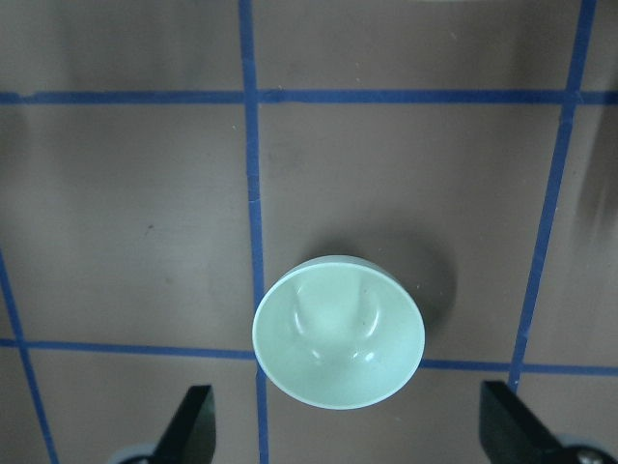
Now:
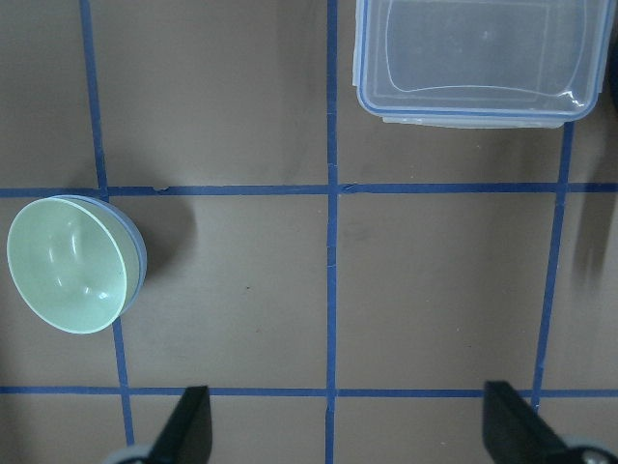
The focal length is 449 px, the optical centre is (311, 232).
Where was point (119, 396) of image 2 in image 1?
[17, 349]
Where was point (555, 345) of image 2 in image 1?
[545, 310]
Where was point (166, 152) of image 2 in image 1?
[27, 43]
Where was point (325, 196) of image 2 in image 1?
[241, 106]
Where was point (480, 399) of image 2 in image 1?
[444, 371]
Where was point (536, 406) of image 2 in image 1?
[515, 382]
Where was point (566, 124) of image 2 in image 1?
[584, 2]
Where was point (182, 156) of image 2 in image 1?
[48, 49]
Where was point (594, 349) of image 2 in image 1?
[596, 317]
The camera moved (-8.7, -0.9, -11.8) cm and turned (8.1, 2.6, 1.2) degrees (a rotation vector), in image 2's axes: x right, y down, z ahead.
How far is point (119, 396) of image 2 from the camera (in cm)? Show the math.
In image 1: (17, 349)
Lens distortion: small
Without the rotation = (17, 349) rotated by (-8.1, -2.6, -1.2) degrees = (-26, 432)
Disparity in x = -26 - 119 = -145 px
Pixels from centre = -26 - 311 = -337 px
Depth = (focal length * move right - pixels from centre * move ahead) / disparity = (449 * (-8.7) - (-337) * (-11.8)) / (-145) = (-3906.3 - 3976.6) / (-145) = -7882.9 / (-145) = 54.4 cm
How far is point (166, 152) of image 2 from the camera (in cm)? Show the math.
In image 1: (27, 43)
Lens distortion: small
Without the rotation = (27, 43) rotated by (-8.1, -2.6, -1.2) degrees = (9, 116)
Disparity in x = 9 - 166 = -157 px
Pixels from centre = 9 - 311 = -302 px
Depth = (focal length * move right - pixels from centre * move ahead) / disparity = (449 * (-8.7) - (-302) * (-11.8)) / (-157) = (-3906.3 - 3563.6) / (-157) = -7469.9 / (-157) = 47.6 cm
